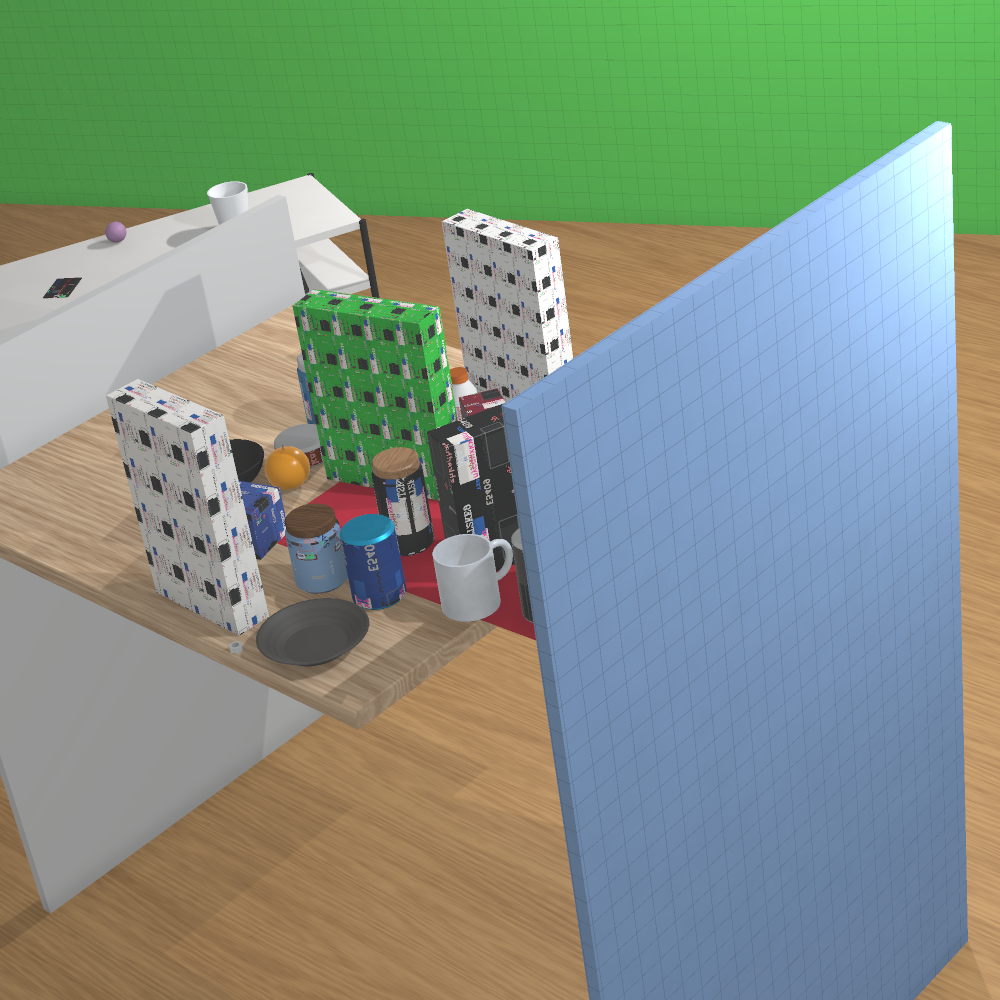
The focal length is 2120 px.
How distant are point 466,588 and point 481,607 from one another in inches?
1.48

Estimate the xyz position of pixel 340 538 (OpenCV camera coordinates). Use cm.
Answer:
(-21.0, 5.1, 280.3)

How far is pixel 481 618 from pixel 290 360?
34.31 inches

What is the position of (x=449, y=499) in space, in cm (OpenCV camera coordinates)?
(-6.7, -0.1, 280.8)

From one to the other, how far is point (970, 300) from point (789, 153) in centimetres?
67.2

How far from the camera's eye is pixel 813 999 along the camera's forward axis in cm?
296.6

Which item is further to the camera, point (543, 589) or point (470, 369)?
point (470, 369)

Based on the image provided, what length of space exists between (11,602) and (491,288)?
3.070 feet

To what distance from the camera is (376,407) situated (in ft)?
9.906

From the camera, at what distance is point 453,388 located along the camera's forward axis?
10.299 ft

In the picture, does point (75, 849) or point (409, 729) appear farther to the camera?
point (409, 729)

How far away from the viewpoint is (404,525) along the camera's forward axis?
2907 millimetres

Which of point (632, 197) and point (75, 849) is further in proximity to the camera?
point (632, 197)

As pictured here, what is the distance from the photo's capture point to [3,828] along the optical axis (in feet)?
12.659

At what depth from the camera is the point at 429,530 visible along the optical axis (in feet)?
9.628

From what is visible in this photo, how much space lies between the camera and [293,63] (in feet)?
19.190

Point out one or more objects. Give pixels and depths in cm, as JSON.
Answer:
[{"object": "box", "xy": [374, 379], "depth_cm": 299.3}, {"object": "jar", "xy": [403, 498], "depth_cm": 288.5}]

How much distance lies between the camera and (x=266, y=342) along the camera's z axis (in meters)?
3.566
